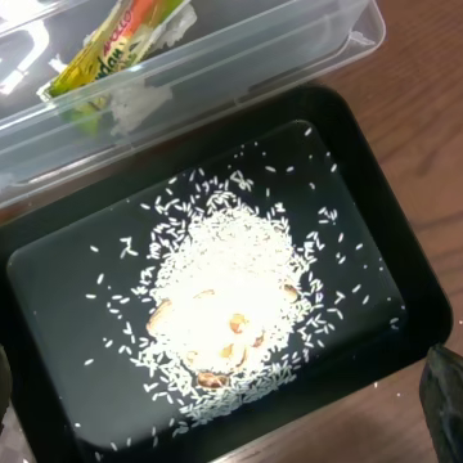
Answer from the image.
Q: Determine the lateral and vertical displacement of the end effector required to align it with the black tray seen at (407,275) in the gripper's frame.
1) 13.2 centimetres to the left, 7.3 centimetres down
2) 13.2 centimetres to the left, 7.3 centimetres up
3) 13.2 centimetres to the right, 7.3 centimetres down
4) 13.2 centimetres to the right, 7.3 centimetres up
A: 3)
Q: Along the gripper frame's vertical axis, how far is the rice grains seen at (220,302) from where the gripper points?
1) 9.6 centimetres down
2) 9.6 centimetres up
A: 1)
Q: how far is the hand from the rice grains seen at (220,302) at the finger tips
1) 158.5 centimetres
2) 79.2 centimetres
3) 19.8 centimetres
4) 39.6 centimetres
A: 3)
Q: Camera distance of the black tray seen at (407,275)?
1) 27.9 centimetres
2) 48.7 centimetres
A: 1)
